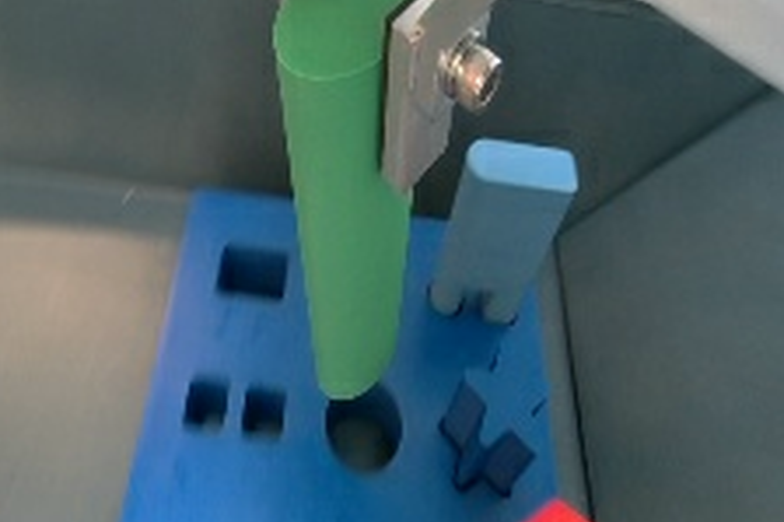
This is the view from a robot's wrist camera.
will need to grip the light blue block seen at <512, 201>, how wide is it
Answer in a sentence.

It's about 53 millimetres across.

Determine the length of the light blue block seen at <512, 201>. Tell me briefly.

96 millimetres, roughly.

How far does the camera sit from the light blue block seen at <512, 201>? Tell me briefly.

268 millimetres, roughly.

